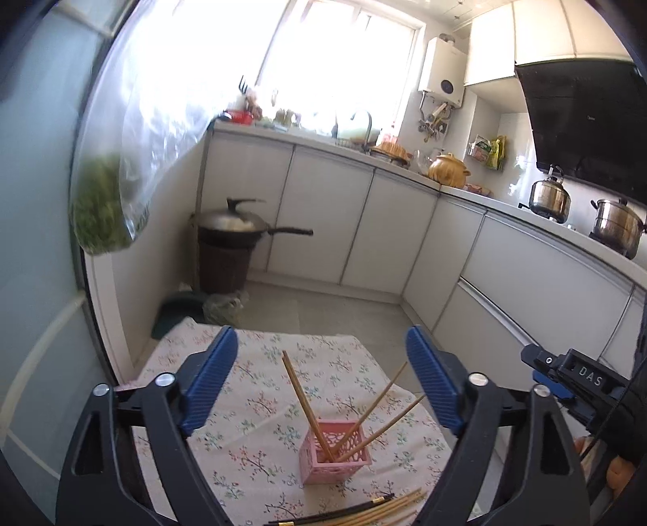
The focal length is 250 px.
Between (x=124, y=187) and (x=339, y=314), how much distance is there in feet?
3.826

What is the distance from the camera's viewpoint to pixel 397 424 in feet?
1.348

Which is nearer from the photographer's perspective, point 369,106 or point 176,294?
point 176,294

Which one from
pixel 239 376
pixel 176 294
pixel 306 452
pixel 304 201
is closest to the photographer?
pixel 306 452

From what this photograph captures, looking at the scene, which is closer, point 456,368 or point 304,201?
point 456,368

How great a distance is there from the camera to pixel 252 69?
46.53 inches

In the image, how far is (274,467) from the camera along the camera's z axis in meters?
0.283

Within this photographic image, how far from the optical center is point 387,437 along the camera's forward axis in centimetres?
37.6

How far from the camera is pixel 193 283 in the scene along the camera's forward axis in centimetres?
88.3

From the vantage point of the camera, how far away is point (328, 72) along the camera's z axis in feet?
4.677

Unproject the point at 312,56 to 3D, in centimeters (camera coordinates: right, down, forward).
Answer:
(-8.0, -153.1, 136.1)

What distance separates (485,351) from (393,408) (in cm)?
56.2

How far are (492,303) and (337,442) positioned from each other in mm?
801

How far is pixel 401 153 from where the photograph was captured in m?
1.299

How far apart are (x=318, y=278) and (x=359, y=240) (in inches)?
11.76

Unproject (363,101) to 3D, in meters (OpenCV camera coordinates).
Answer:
(0.290, -1.193, 1.527)

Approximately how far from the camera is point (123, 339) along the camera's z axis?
360mm
